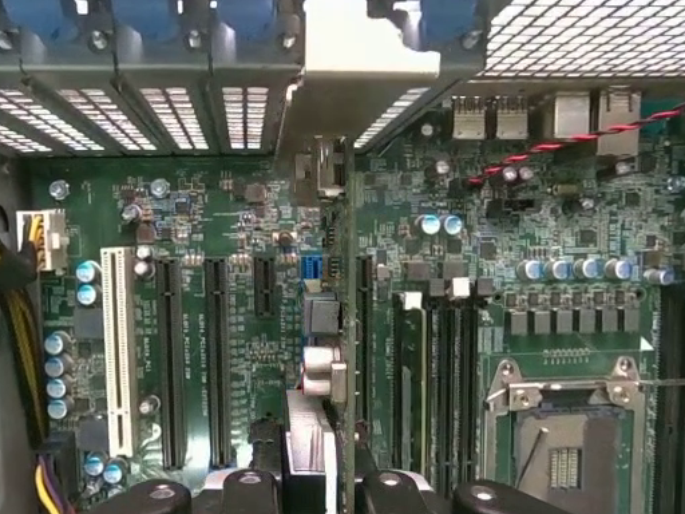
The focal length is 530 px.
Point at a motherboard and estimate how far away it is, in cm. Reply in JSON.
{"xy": [507, 297], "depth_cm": 23.4}
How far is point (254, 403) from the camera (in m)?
0.231
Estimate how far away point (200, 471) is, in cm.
23.0
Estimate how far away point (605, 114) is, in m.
0.201
